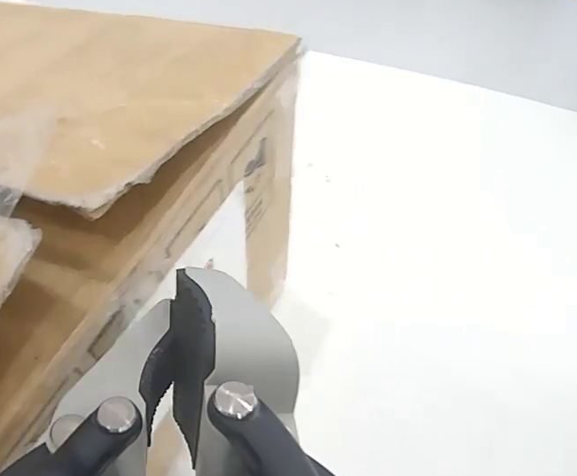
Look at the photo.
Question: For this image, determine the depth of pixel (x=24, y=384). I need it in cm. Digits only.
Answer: 9.1

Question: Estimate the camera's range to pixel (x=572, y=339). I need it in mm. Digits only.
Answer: 278

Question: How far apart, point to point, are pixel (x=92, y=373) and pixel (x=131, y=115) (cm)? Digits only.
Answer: 8.4

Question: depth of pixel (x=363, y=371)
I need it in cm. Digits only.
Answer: 26.2

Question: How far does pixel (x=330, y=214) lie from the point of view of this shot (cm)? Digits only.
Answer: 33.5

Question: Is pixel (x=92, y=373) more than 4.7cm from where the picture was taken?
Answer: Yes

